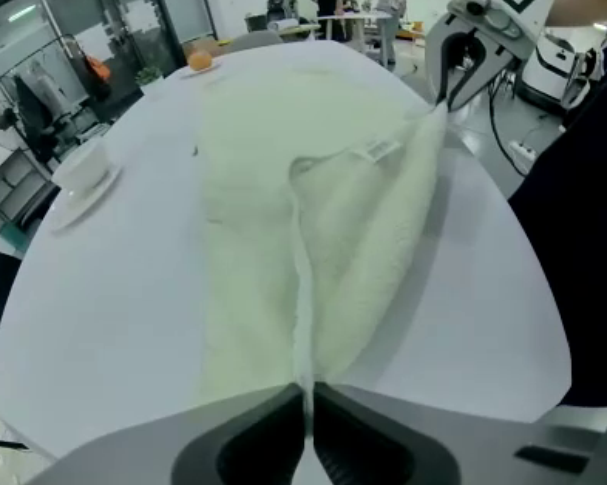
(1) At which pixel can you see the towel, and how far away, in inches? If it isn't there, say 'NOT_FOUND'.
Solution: (301, 144), 10.2 in
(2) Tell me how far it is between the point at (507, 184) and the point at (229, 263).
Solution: about 80.5 in
